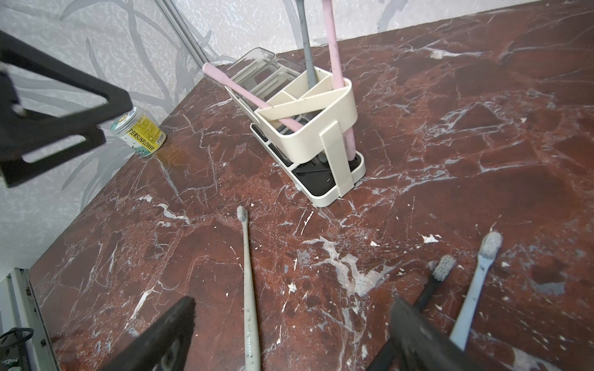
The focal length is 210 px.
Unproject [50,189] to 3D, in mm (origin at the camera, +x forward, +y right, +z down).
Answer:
(512, -587, 6)

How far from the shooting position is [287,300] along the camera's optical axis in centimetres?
21.7

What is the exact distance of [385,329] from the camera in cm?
17.5

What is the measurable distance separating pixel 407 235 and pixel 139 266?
383 millimetres

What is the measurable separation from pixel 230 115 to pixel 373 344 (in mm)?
467

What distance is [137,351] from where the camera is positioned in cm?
6.5

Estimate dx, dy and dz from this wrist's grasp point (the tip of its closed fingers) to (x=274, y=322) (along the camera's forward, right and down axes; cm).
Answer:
(11.5, -1.6, 7.7)

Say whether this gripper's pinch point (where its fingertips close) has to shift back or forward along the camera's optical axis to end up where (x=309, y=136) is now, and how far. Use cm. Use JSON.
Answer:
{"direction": "forward", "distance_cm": 8.8}

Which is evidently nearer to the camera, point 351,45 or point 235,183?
point 235,183

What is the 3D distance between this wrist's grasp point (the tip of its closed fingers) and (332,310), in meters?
0.12

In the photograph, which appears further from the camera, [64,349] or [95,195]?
[95,195]

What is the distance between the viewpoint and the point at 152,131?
1.705ft

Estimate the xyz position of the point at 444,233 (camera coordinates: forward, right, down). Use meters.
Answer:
(0.196, 0.146, 0.041)

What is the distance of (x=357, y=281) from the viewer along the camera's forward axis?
202 mm

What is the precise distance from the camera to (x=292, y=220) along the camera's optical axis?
26.7 centimetres

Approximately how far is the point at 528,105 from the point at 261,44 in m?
0.59

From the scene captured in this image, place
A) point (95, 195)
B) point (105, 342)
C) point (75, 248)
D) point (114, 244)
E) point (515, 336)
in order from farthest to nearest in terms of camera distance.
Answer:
1. point (95, 195)
2. point (75, 248)
3. point (114, 244)
4. point (105, 342)
5. point (515, 336)

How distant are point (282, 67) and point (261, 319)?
290 millimetres

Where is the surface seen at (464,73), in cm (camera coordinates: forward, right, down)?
(29.1, 24.4, -14.8)

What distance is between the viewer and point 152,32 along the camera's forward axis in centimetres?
62.6

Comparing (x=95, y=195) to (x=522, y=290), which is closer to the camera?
(x=522, y=290)

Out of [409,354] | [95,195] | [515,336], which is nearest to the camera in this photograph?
[409,354]

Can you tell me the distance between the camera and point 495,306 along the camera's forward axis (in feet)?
0.52

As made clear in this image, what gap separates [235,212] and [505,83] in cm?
38.4

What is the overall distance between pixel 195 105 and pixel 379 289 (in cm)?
62.2

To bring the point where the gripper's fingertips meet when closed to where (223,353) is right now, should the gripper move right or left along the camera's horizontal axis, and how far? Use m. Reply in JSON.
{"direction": "left", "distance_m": 0.068}

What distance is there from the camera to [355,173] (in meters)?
0.25
